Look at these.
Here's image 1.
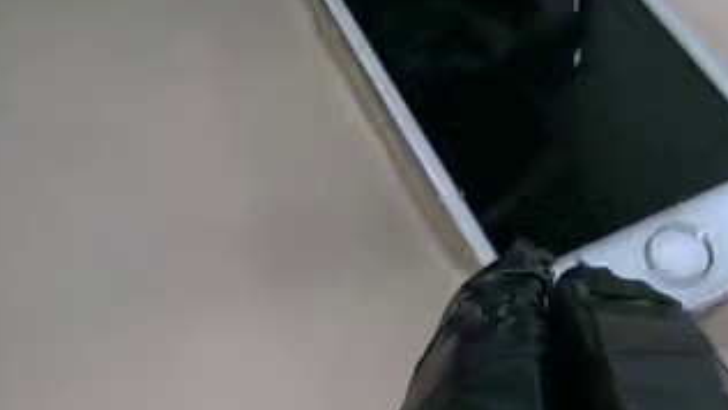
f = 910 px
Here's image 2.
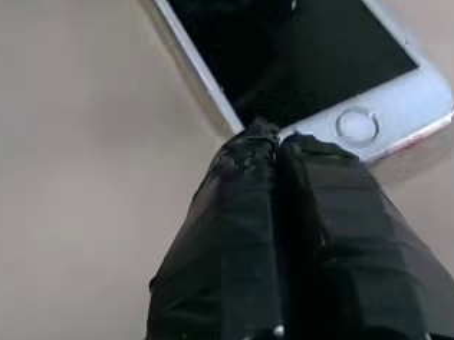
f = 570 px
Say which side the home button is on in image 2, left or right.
right
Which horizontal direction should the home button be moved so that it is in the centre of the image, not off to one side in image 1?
left
